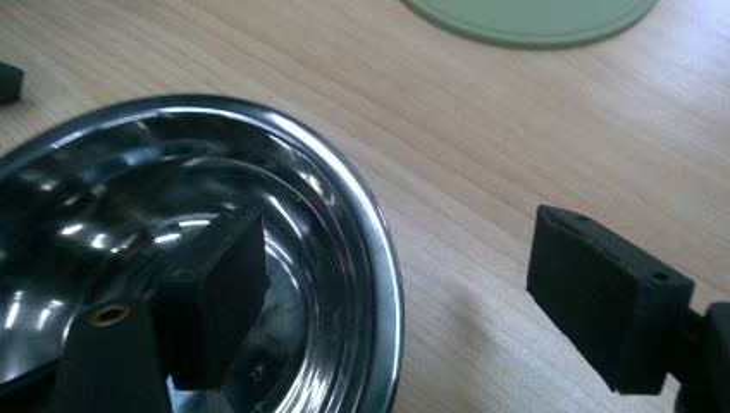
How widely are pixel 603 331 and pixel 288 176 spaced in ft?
0.326

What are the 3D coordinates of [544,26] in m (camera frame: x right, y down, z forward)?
(0.092, -0.092, 0.189)

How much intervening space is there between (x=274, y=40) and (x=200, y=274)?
0.541 feet

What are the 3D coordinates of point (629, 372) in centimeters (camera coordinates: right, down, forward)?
(4.9, 3.1, 6.9)

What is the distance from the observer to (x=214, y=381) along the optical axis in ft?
0.228

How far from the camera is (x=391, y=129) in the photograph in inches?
6.67

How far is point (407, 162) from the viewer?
162 mm

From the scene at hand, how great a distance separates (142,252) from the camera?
13.4 centimetres

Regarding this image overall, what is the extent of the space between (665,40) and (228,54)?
22.3 cm

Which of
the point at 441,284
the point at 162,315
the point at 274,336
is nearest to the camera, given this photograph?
the point at 162,315

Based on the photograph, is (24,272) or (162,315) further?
(24,272)

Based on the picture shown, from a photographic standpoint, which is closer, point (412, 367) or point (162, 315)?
point (162, 315)

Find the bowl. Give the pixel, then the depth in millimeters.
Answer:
[135,214], 135 millimeters

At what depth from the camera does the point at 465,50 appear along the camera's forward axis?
0.188 metres

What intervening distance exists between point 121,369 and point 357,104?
5.76 inches

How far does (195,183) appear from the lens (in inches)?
5.35

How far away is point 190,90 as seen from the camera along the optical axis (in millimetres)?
183

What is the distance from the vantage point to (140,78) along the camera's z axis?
18.9 centimetres
